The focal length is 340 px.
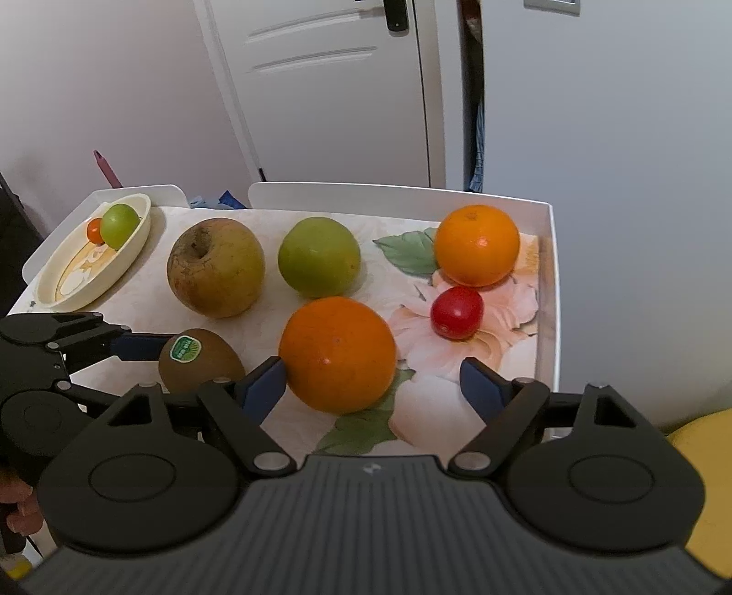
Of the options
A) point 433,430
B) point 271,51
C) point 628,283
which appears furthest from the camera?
point 271,51

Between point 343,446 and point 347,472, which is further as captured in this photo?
point 343,446

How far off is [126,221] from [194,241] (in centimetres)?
18.8

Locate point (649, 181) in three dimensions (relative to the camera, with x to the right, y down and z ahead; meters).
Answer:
(0.264, -0.094, 0.231)

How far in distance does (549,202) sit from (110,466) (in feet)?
1.15

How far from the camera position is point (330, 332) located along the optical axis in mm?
155

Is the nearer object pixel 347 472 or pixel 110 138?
pixel 347 472

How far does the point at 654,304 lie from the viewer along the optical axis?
1.075ft

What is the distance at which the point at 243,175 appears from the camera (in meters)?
1.41

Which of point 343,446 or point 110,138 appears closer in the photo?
point 343,446

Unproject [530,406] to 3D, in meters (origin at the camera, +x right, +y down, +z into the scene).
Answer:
(0.041, 0.032, 0.076)

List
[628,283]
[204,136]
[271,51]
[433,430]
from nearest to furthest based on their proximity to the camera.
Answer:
[433,430] < [628,283] < [271,51] < [204,136]

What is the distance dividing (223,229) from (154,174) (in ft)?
3.45

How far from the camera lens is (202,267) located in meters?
0.20

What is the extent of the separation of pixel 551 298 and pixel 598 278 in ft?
0.77

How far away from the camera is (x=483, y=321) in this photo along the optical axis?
20.3cm

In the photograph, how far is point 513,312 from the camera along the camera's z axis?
204 millimetres

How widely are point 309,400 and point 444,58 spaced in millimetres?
265

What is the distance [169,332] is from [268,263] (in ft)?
0.33

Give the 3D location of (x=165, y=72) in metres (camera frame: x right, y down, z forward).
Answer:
(-0.721, -0.737, 0.874)

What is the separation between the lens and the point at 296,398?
186 millimetres

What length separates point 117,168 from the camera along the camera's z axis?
2.679ft

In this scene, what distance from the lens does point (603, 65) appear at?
181 millimetres
